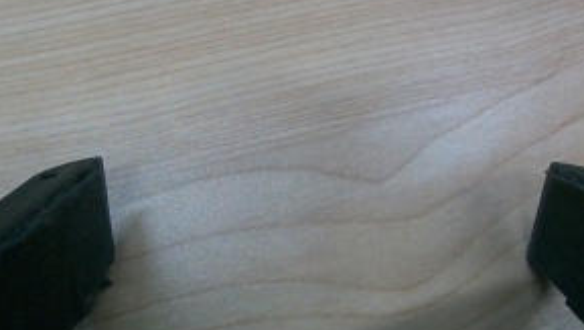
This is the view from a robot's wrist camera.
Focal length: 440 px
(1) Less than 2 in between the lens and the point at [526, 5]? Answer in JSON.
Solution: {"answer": false}
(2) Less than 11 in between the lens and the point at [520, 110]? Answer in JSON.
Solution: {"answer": true}
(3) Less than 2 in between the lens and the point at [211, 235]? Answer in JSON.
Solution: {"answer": false}
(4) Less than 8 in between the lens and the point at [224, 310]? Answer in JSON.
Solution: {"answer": true}
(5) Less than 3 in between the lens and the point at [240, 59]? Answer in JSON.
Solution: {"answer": false}
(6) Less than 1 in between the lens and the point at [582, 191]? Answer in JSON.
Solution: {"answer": false}
